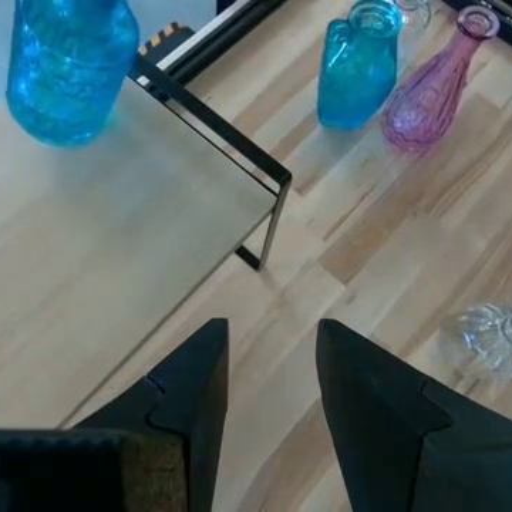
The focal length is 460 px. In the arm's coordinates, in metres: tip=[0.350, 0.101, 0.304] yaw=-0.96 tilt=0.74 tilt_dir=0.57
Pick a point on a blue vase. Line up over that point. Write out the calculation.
Blue vase: at (74, 34)
Going straight down, the gripper lands at: (238, 419)
Error right in the picture ≈ -0.093 m
Error up in the picture ≈ 0.179 m
Picture right, in the arm's axes = (cos(yaw), sin(yaw)) = (cos(-0.96), sin(-0.96)) = (0.574, -0.819)
Picture up, in the arm's axes = (-sin(yaw), cos(yaw)) = (0.819, 0.574)
Move = error right · picture right + error up · picture up = -0.093 · (0.574, -0.819) + 0.179 · (0.819, 0.574) = (0.093, 0.179) m
Goal = tip + move = (0.350, 0.101) + (0.093, 0.179) = (0.443, 0.280) m
Length of the move = √(0.093² + 0.179²) = 0.202 m
Lined up before moving (within 0.02 m)? 0.202 ≥ 0.02, so no
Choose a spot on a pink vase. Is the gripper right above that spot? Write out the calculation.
Pink vase: at (420, 113)
Going straight down, the gripper lands at: (238, 419)
Error right in the picture ≈ 0.181 m
Error up in the picture ≈ 0.285 m
Picture right, in the arm's axes = (cos(yaw), sin(yaw)) = (cos(-0.96), sin(-0.96)) = (0.574, -0.819)
Picture up, in the arm's axes = (-sin(yaw), cos(yaw)) = (0.819, 0.574)
Move = error right · picture right + error up · picture up = 0.181 · (0.574, -0.819) + 0.285 · (0.819, 0.574) = (0.337, 0.015) m
Goal = tip + move = (0.350, 0.101) + (0.337, 0.015) = (0.687, 0.116) m
Length of the move = √(0.337² + 0.015²) = 0.337 m
Lined up (within 0.02 m)? 0.337 ≥ 0.02, so no
